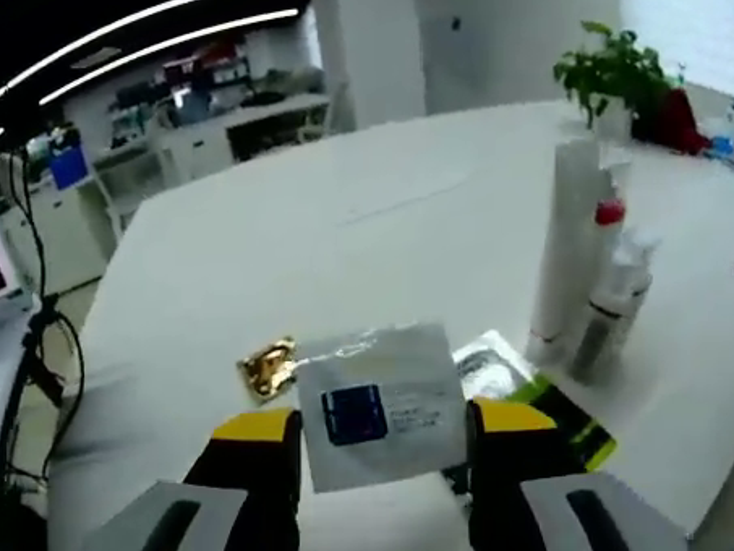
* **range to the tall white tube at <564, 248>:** 19.6 centimeters.
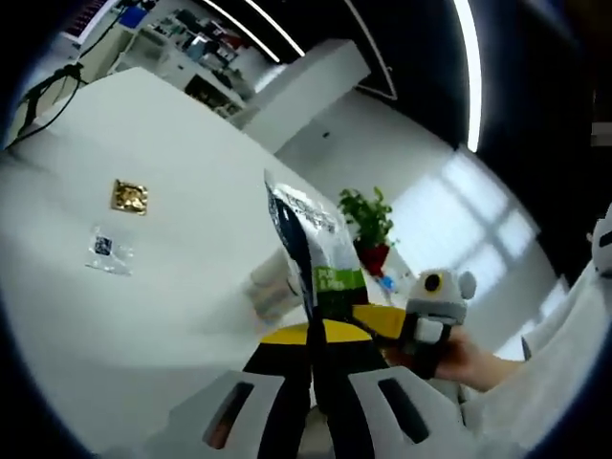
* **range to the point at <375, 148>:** 285.2 centimeters.
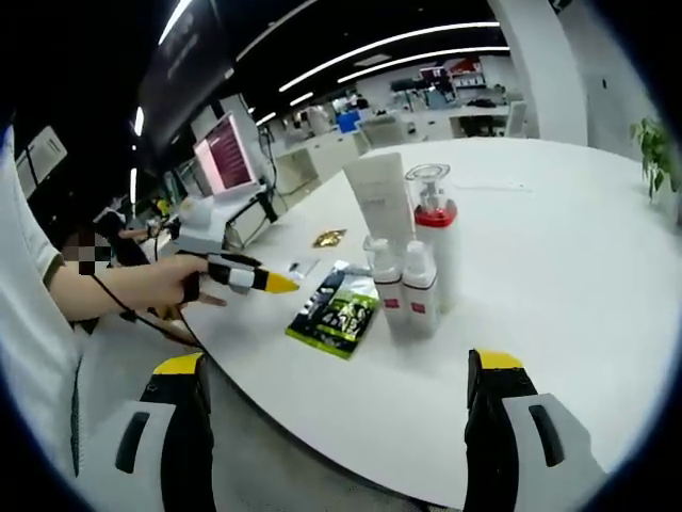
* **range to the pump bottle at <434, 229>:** 19.2 centimeters.
